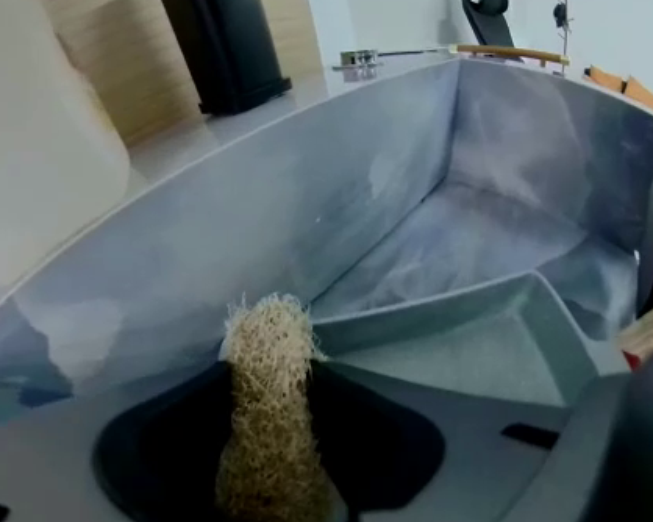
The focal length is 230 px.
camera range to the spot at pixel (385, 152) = 154 mm
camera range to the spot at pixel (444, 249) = 205 mm
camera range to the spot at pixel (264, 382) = 87 mm
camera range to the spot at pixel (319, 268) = 163 mm
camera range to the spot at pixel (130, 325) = 77 mm
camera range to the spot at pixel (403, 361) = 143 mm
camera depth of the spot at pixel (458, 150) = 250 mm
